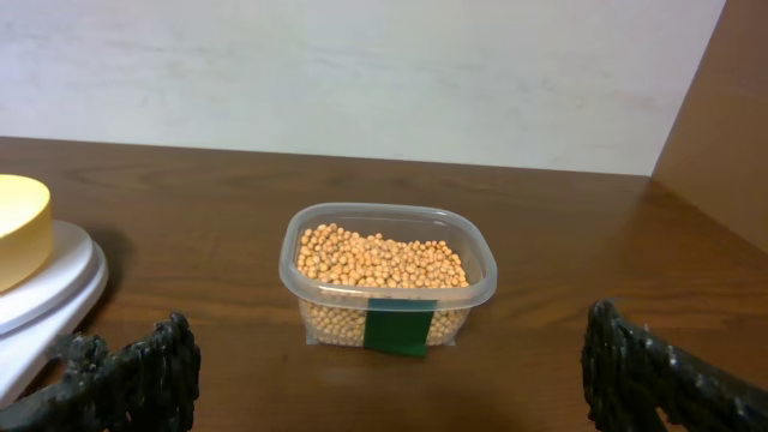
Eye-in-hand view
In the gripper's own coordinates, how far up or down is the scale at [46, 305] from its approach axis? Move 97 millimeters down.
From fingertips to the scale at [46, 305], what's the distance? About 289 millimeters straight-line.
